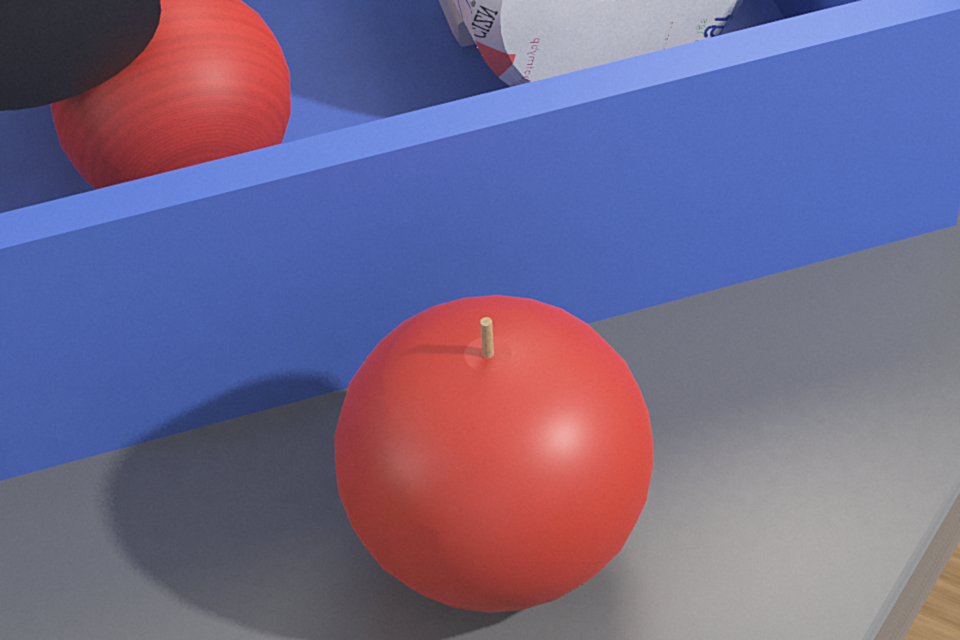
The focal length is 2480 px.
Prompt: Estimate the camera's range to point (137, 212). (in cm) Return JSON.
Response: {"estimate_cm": 55.4}

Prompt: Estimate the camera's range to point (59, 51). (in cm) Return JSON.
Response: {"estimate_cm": 59.6}

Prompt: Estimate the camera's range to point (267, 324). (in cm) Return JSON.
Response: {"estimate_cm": 59.1}

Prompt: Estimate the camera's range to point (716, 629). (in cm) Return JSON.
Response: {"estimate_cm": 56.1}

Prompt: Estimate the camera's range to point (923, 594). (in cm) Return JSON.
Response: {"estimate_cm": 59.3}

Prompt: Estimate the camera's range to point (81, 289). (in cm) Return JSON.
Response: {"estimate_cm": 56.4}

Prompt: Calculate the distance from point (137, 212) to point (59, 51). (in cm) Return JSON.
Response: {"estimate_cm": 6.3}

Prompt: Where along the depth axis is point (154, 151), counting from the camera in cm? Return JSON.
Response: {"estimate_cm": 61.7}

